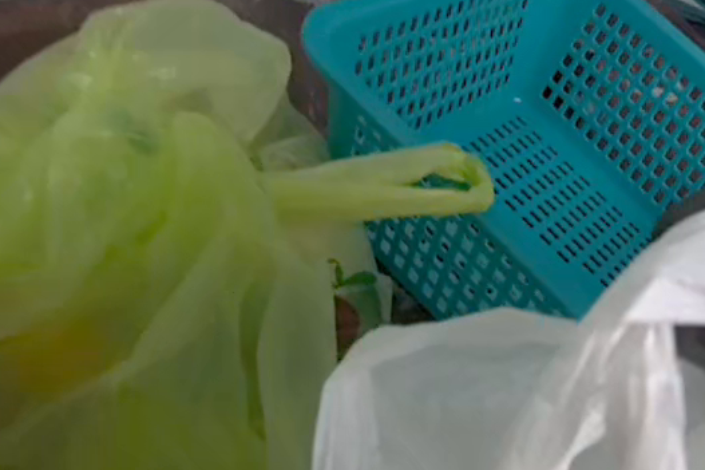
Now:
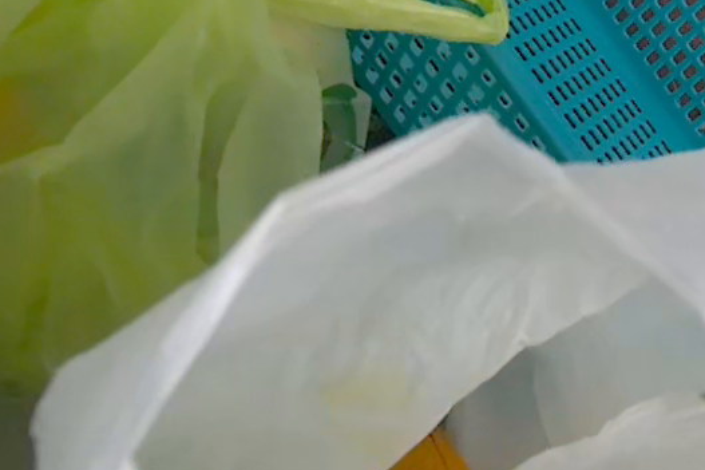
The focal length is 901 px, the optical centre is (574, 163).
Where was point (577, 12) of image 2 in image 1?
[584, 170]
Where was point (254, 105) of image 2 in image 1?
[277, 297]
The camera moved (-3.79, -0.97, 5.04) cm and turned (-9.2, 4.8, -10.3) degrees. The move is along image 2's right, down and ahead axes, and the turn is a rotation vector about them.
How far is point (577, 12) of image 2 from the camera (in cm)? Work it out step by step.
Match in image 1: (584, 170)
Lens distortion: small, but non-square pixels can throw off triangulation
Depth by eye ~ 56.9 cm
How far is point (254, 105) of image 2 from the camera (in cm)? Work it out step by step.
Match in image 1: (277, 297)
Lens distortion: small, but non-square pixels can throw off triangulation
Depth by eye ~ 23.0 cm
